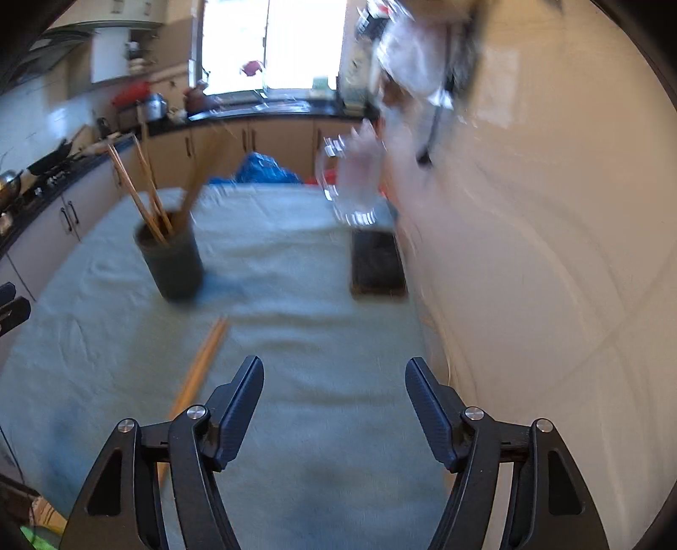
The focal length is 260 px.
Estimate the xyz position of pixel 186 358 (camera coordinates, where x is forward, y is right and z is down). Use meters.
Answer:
(0.252, -0.165, 0.074)

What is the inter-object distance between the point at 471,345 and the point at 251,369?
0.403m

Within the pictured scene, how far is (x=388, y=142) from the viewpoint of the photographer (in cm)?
99.4

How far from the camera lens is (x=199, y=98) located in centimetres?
122.5

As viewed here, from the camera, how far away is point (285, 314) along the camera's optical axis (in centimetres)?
31.1

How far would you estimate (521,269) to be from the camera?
279 millimetres

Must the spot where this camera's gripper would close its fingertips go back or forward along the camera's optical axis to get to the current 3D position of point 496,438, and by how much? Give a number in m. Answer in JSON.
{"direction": "back", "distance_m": 0.071}

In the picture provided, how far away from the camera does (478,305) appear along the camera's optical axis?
38.5 cm

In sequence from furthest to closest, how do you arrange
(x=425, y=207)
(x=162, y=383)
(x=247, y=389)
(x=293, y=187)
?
(x=425, y=207)
(x=293, y=187)
(x=162, y=383)
(x=247, y=389)

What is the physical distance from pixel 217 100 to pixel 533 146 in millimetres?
2091

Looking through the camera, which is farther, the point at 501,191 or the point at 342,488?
the point at 501,191

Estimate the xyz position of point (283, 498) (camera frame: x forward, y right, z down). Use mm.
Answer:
(167, -43, 175)

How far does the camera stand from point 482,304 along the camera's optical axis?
376 millimetres

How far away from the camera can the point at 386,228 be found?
1.503 ft

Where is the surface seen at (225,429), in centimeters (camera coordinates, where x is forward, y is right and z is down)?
(6.9, -3.4, 4.3)

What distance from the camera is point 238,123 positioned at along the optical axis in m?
1.147

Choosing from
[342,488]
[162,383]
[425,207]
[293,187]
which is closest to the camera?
[342,488]

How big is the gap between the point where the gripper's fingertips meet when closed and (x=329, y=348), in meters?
0.156

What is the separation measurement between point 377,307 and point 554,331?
229 millimetres

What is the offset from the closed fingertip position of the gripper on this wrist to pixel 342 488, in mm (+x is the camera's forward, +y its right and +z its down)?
(49, 7, 133)

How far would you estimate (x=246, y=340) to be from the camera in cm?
27.8

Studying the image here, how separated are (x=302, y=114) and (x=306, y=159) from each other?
0.876 feet

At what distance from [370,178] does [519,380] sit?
0.391 meters

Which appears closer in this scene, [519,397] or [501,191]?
[519,397]

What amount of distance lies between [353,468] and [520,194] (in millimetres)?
386

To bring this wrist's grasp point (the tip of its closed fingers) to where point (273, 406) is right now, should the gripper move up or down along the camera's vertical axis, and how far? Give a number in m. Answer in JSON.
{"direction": "down", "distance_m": 0.073}

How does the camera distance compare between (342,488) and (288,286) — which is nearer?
(342,488)
